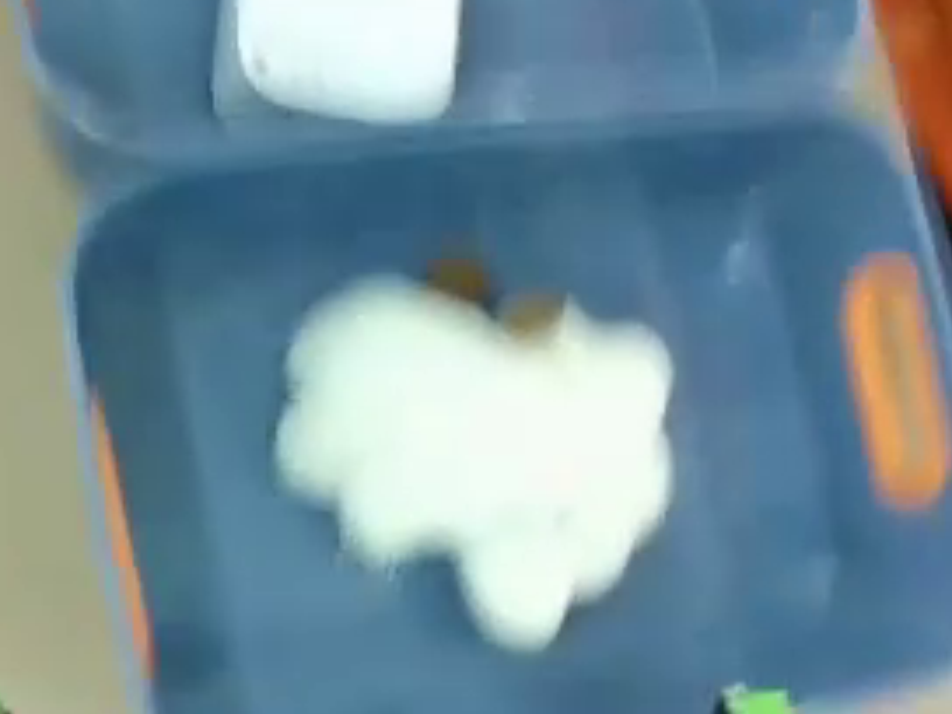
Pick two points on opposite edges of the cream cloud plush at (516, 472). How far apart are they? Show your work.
Actual size ≈ 12.7 cm
Edge pixels: (279, 434), (669, 498)
Size in the image = √((669 − 279)² + (498 − 434)²) = 395 px
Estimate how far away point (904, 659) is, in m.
0.389
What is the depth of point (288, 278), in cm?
42.3
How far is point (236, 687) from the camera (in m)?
0.401
